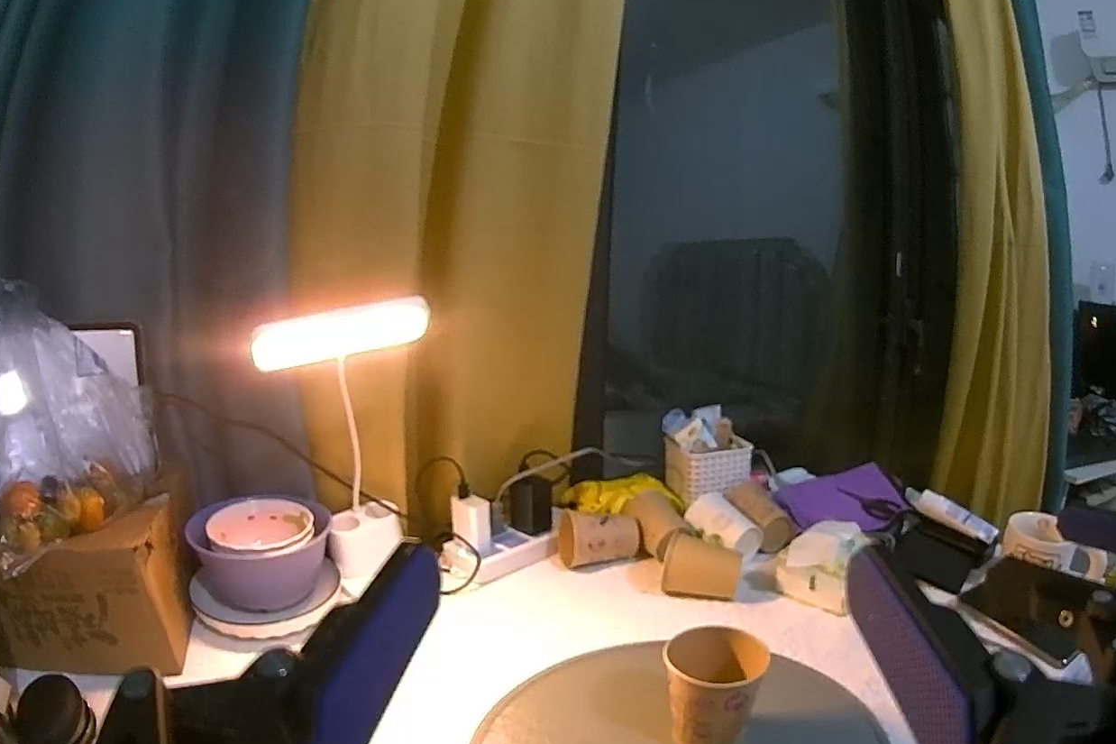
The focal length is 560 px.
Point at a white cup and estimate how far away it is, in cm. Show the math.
Position in the image: (715, 516)
Opposite edges: (695, 500), (757, 550)
Size in pixels = √((757 − 695)² + (550 − 500)²) = 80 px
Physical size ≈ 10.0 cm
Depth = focal length × physical size ÷ size in pixels = 560 × 10.0 ÷ 80 = 70.0 cm
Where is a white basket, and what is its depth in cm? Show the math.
Position in the image: (695, 474)
Opposite edges: (665, 472), (750, 470)
Size in pixels = √((750 − 665)² + (472 − 470)²) = 85 px
Physical size ≈ 11.8 cm
Depth = focal length × physical size ÷ size in pixels = 560 × 11.8 ÷ 85 = 77.7 cm
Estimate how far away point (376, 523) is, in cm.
55.2
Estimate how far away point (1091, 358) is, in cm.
146.9
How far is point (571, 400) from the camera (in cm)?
70.8
